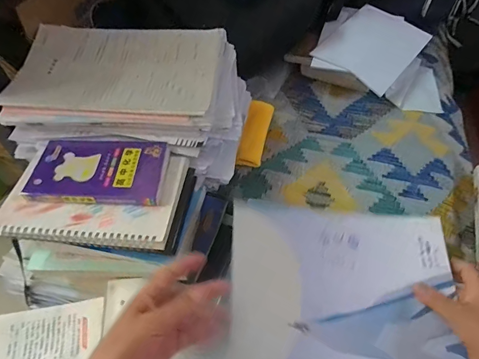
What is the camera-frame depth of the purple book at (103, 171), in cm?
44.8
